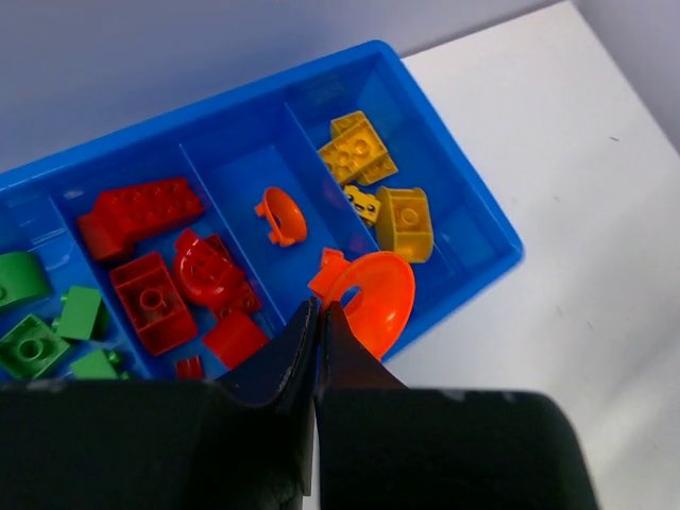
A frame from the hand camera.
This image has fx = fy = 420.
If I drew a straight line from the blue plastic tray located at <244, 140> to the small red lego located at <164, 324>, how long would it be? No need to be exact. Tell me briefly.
Best guess: 6 inches.
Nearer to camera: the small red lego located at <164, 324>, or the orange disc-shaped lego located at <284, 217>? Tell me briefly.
The small red lego sits closer.
